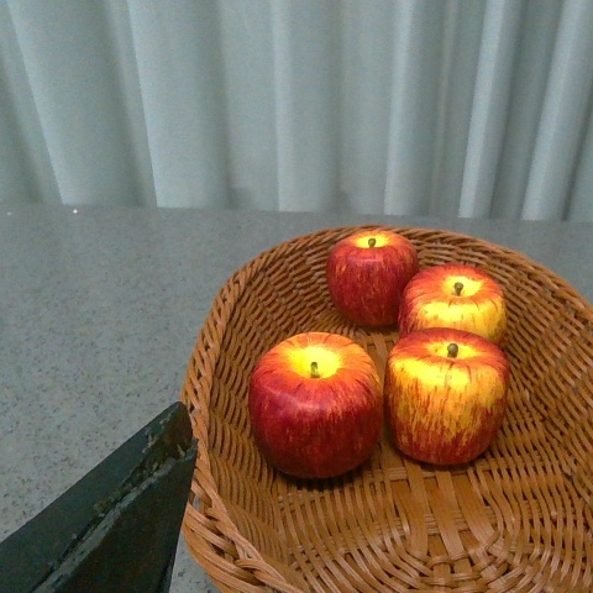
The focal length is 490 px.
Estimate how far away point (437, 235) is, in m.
0.412
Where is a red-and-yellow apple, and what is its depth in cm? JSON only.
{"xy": [373, 264], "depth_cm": 34.4}
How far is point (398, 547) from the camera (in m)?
0.225
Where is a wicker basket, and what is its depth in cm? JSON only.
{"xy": [524, 519], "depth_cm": 23.8}
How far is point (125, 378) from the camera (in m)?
0.349
